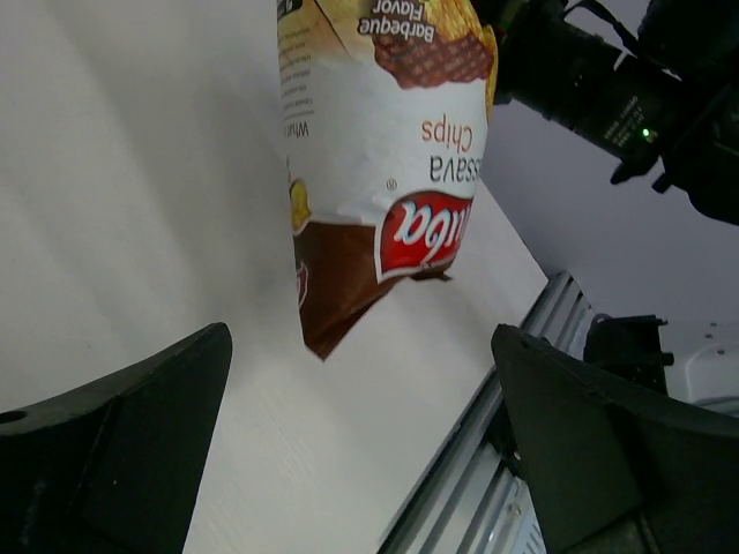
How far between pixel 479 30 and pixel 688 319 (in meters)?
0.633

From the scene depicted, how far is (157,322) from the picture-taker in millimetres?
280

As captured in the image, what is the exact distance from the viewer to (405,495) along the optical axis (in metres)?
0.347

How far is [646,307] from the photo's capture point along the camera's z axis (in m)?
0.701

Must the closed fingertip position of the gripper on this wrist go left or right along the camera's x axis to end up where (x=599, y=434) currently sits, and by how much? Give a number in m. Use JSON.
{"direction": "right", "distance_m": 0.046}

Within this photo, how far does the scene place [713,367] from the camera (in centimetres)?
36.9

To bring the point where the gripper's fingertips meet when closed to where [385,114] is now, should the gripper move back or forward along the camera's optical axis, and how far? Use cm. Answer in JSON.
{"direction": "forward", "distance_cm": 7.9}

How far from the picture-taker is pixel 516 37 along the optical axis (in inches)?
11.15

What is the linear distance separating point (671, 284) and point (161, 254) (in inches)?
27.40

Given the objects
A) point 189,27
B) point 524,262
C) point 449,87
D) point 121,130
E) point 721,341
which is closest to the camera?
point 449,87

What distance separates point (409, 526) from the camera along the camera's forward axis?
338 millimetres

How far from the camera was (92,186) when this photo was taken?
290mm

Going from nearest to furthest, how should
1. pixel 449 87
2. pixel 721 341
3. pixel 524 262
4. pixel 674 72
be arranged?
pixel 449 87, pixel 674 72, pixel 721 341, pixel 524 262

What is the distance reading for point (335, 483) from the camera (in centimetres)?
31.3

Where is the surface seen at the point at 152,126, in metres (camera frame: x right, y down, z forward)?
(-0.166, -0.118, 0.339)

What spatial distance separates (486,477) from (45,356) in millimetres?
360

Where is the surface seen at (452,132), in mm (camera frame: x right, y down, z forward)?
(44, -81, 244)

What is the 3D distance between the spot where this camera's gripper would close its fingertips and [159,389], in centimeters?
6.7

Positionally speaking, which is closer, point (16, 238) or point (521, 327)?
point (16, 238)

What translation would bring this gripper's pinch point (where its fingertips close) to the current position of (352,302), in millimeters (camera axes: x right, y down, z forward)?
(-8, -8, 87)

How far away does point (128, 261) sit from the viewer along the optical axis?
0.284 meters

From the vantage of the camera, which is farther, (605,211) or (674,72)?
(605,211)

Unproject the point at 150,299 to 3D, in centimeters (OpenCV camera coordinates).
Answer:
(-14.0, 1.2, 28.4)

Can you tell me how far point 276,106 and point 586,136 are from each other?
0.285m

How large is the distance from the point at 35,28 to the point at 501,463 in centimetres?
52.1
